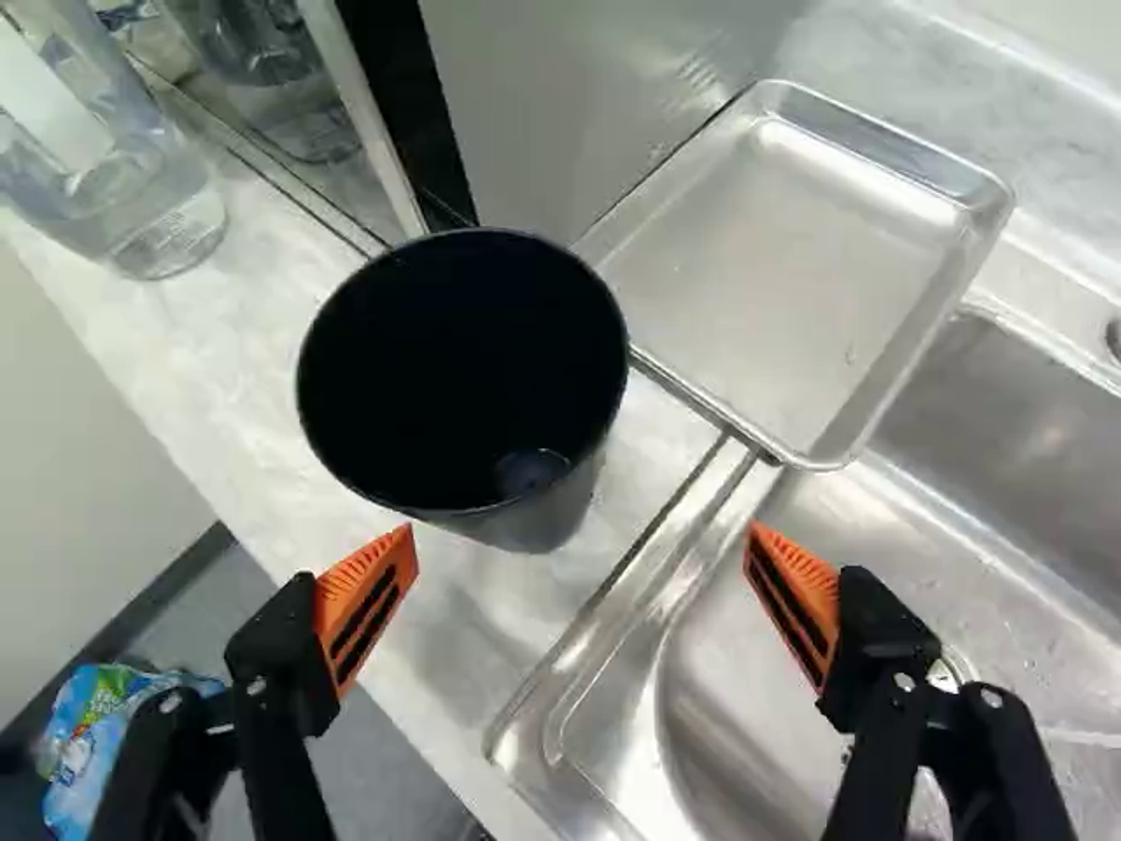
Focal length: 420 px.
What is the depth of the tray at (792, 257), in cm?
30.7
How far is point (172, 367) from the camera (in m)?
0.307
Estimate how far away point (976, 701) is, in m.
0.097
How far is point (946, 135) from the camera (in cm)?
33.6
